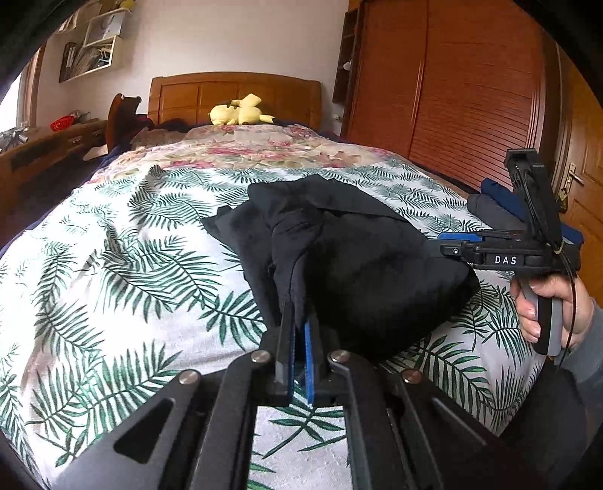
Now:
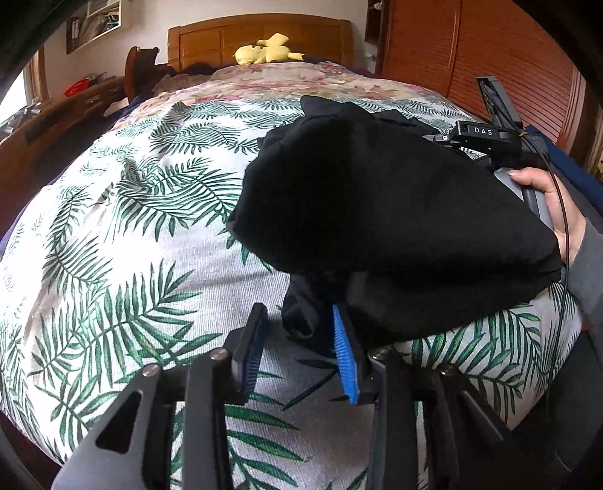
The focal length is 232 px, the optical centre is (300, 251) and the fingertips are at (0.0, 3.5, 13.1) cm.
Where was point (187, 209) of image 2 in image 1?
[169, 293]
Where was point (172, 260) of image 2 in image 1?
[162, 341]
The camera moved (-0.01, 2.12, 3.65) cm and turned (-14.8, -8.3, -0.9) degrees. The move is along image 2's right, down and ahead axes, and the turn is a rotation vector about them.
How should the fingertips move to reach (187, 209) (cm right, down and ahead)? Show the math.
Match in image 1: (169, 293)
Lens distortion: too large to triangulate
Depth ≈ 18.5 cm
Right of the camera ≈ -9.9 cm
Down from the camera ≈ -3.6 cm
Offset = (right, down, depth) − fingertips = (-9.9, -3.6, 18.5) − (0.0, 3.5, 13.1) = (-9.9, -7.1, 5.4) cm
Between the fingers? no
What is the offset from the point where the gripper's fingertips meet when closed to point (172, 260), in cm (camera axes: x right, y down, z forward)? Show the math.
Match in image 1: (162, 341)
Lens distortion: too large to triangulate
Depth ≈ 13.9 cm
Right of the camera ≈ -8.6 cm
Down from the camera ≈ 0.6 cm
Offset = (right, down, depth) − fingertips = (-8.6, 0.6, 13.9) − (0.0, 3.5, 13.1) = (-8.6, -2.9, 0.8) cm
Between the fingers? no
